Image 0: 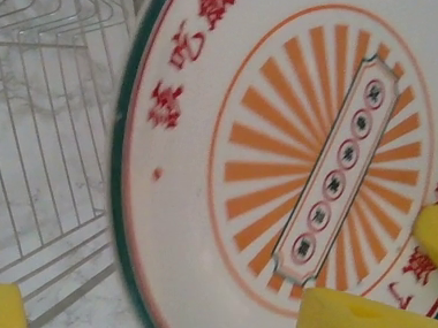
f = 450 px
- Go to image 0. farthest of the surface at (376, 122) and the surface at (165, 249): The surface at (376, 122).
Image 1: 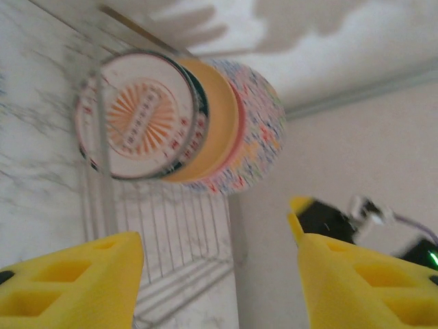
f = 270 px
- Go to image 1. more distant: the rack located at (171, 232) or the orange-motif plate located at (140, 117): The rack.
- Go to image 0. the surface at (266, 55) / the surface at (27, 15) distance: 41cm.
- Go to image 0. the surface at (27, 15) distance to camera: 46cm.
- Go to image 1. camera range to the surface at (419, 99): 62cm.
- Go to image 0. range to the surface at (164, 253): 12cm.
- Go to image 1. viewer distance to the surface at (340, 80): 64cm.
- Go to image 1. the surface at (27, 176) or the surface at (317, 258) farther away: The surface at (27, 176).
